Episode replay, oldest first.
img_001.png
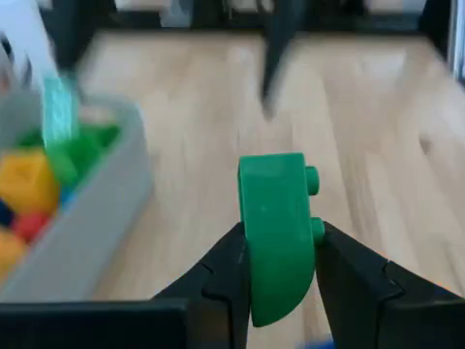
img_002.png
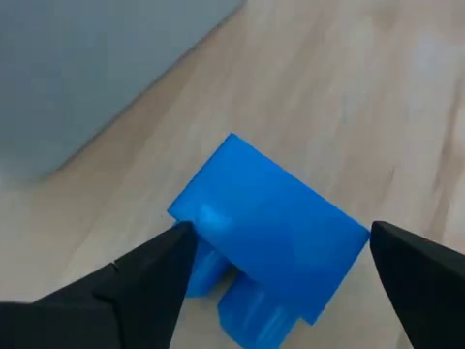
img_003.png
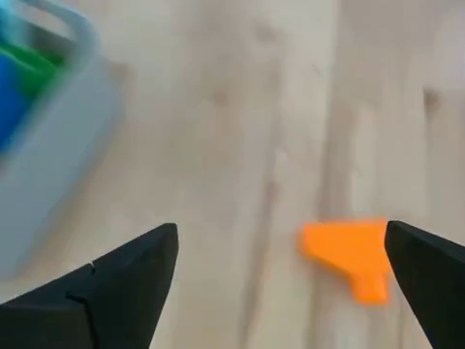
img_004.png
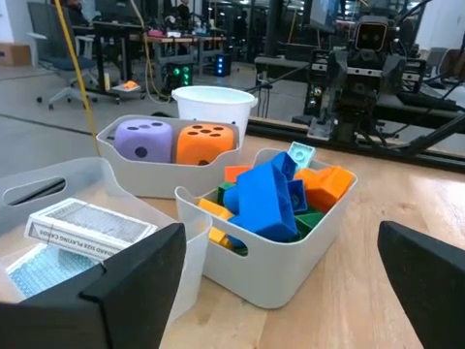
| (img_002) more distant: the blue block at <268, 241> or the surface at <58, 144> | the surface at <58, 144> |
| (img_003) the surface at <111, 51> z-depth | 12.3 inches |
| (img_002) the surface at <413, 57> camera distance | 6.2 inches |
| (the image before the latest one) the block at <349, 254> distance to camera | 9.3 inches |
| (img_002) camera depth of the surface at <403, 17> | 6.5 inches |
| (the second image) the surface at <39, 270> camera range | 4.9 inches |
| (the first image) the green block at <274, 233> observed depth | 3.7 inches |
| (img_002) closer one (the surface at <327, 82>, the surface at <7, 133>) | the surface at <7, 133> |
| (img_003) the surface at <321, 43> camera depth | 12.7 inches |
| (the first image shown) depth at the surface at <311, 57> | 18.7 inches |
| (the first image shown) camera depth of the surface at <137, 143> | 10.4 inches |
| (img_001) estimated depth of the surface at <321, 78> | 17.1 inches |
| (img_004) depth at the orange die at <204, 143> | 17.9 inches |
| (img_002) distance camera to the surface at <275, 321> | 4.2 inches |
